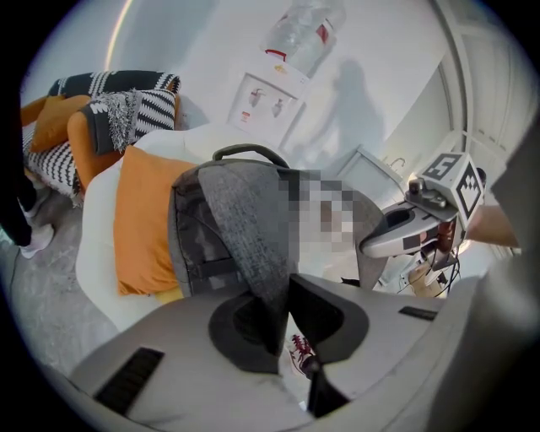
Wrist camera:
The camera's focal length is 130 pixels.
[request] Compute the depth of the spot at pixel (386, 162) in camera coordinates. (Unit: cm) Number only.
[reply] 123.7
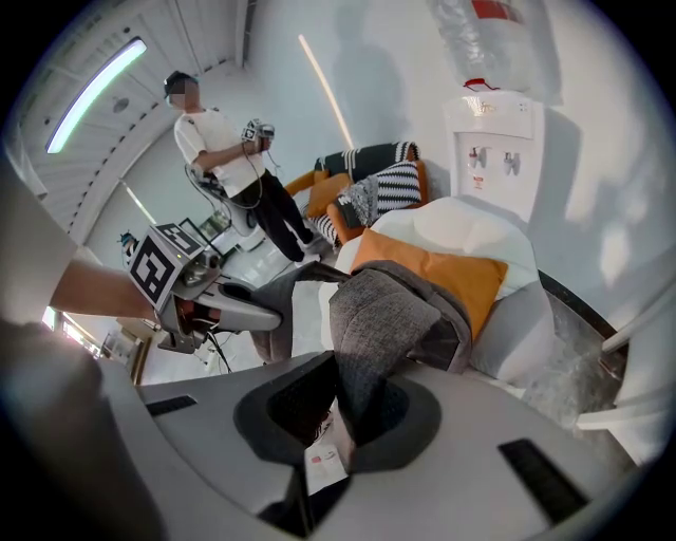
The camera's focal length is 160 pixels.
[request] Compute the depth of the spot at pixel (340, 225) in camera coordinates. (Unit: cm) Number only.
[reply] 77.3
